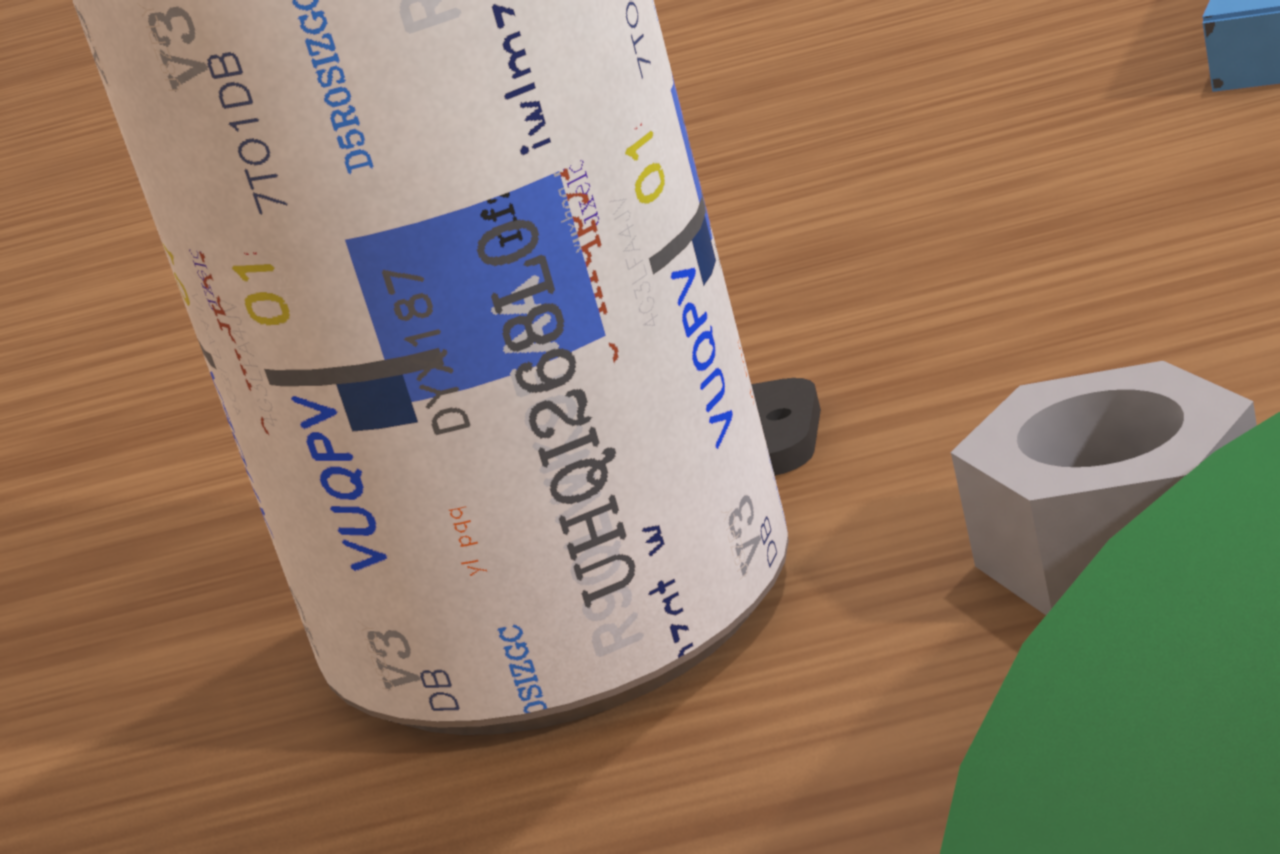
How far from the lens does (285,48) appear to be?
22.0 centimetres

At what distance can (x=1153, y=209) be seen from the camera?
36.3cm

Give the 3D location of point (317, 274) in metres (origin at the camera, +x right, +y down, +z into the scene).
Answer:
(-0.036, -0.017, 0.232)

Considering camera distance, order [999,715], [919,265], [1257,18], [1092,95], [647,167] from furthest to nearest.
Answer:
[1092,95], [1257,18], [919,265], [647,167], [999,715]

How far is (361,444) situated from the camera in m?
0.24

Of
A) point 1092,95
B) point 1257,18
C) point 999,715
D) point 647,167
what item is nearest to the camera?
point 999,715

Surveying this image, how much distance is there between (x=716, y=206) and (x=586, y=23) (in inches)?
7.62

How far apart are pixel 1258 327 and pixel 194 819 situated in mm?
169

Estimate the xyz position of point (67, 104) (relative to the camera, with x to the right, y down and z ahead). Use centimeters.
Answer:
(-18.9, -10.6, 68.7)

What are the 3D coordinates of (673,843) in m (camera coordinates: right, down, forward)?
(0.004, 0.046, 0.231)

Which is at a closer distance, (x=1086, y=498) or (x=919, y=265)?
(x=1086, y=498)

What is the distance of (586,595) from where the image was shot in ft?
0.81

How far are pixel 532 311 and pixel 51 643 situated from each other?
0.12 m

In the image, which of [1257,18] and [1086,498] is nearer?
[1086,498]

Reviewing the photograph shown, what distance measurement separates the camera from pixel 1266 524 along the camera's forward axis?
0.738 ft

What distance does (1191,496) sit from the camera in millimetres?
229

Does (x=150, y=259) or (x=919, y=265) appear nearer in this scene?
(x=919, y=265)

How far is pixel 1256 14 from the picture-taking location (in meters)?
0.40

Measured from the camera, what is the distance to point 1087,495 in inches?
9.59

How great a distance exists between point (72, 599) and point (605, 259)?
134 mm

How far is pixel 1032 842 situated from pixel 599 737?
0.08 meters

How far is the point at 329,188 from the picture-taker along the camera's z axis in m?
0.23
